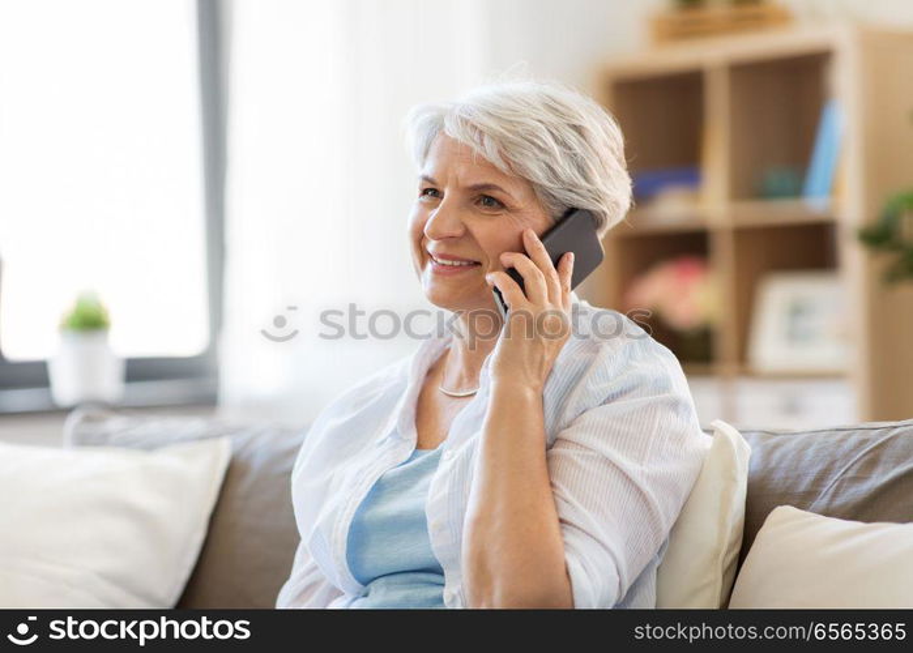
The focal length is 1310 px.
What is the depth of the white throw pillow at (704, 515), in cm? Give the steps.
Edge pixels: (735, 428), (684, 609)
True size ≈ 21.2 cm
Size in the image = √((735 - 684)² + (609 - 428)²) = 188 px
Distance from the camera = focal length · true size / size in the image = 1310 · 21.2 / 188 = 147.7 cm
